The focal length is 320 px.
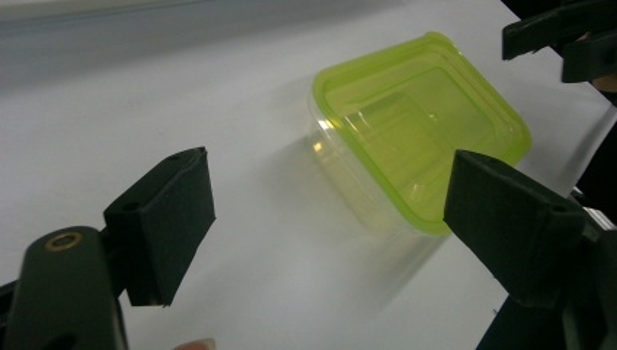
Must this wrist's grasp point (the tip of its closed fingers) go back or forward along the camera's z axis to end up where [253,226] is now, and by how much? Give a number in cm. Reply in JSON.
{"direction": "forward", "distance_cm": 6.8}

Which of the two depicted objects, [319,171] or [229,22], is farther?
[229,22]

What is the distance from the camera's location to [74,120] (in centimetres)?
16.6

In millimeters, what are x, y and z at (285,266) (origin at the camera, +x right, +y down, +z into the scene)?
(-12, 49, 172)

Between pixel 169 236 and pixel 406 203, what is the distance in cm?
12.2

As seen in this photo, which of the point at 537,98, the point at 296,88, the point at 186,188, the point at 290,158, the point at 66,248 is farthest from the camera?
the point at 537,98

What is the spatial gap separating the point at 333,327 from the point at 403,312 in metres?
0.046

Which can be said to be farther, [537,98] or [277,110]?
[537,98]

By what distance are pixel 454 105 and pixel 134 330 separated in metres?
0.243

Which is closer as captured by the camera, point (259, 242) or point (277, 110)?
point (259, 242)

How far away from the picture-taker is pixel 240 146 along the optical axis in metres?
0.196

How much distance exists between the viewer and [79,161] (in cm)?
15.8

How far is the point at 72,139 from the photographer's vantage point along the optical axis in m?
0.161

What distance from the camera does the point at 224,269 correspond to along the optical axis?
0.525 feet

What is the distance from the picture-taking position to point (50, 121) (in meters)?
0.161

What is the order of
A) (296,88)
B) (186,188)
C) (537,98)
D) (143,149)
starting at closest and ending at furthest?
(186,188), (143,149), (296,88), (537,98)

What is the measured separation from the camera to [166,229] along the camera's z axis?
0.078 m

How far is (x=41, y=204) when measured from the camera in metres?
0.143

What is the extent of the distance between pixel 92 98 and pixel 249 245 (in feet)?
0.395

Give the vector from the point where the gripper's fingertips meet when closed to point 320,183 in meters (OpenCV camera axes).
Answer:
(0.003, 0.010, 0.098)

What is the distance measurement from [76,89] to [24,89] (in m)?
0.022

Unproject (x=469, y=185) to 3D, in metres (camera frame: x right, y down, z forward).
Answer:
(0.048, 0.003, 0.094)

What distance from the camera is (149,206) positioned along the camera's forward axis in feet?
0.233

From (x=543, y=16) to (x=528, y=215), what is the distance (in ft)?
0.767

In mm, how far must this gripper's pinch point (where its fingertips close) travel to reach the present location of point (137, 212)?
59

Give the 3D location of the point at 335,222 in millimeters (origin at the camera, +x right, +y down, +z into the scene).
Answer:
(17, 29, 196)

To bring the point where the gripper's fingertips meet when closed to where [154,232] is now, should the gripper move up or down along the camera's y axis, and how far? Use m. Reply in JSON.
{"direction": "down", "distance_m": 0.018}
